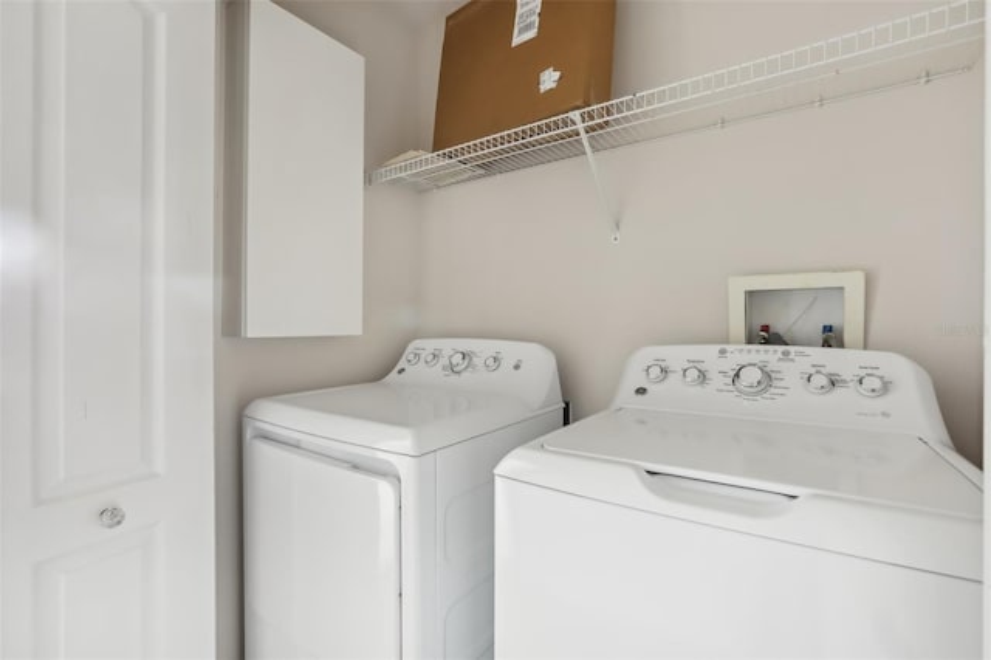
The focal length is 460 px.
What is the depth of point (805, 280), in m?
1.21
